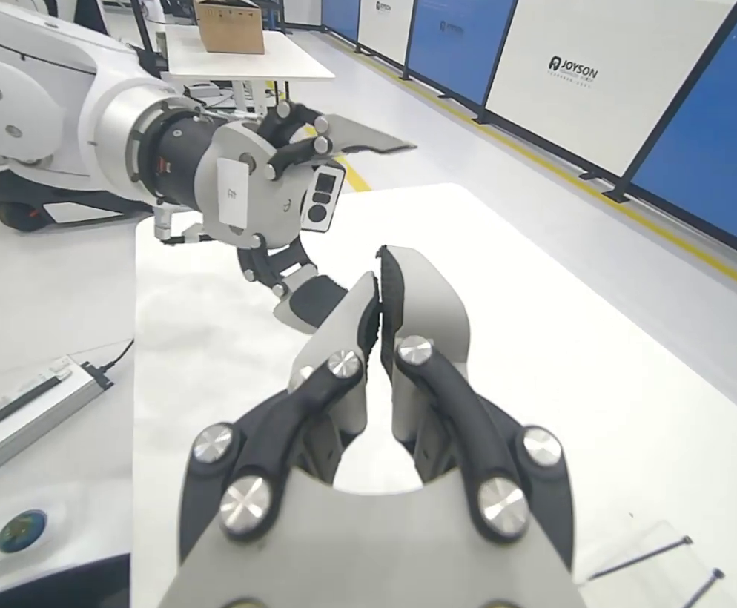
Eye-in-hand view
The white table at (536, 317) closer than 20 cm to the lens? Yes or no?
No.
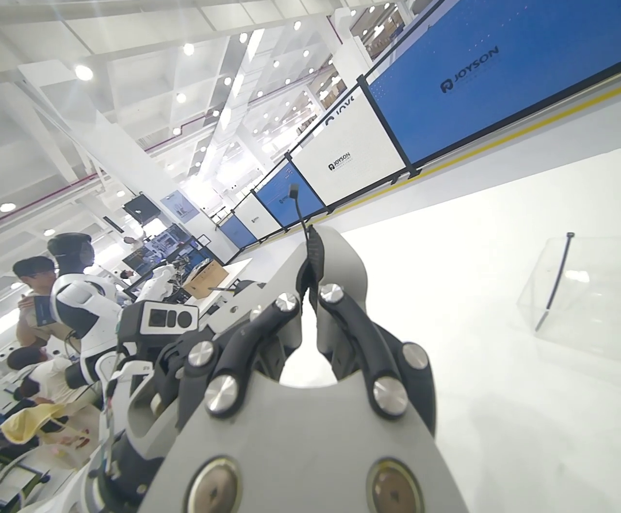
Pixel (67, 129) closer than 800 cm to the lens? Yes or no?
Yes.
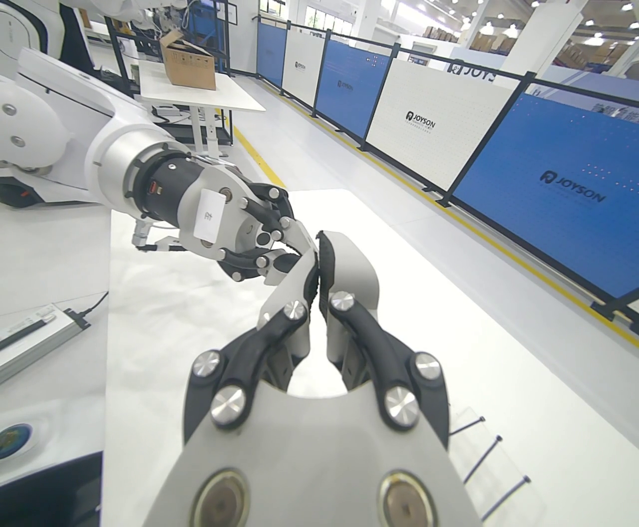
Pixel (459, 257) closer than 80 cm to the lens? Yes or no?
No.
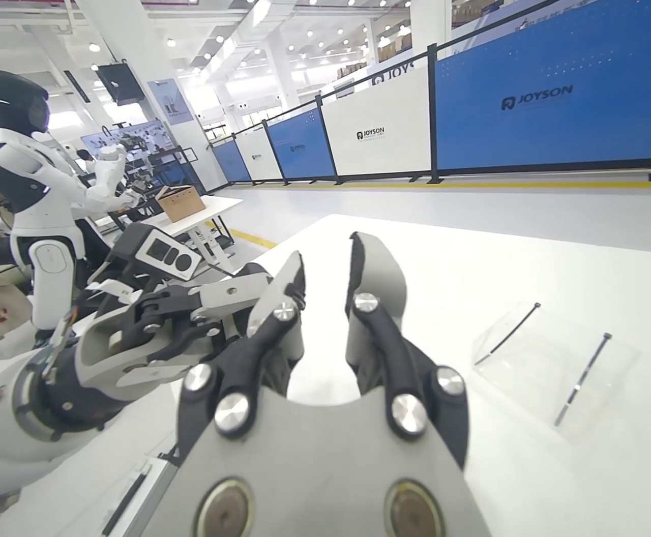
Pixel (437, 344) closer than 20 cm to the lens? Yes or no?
No.
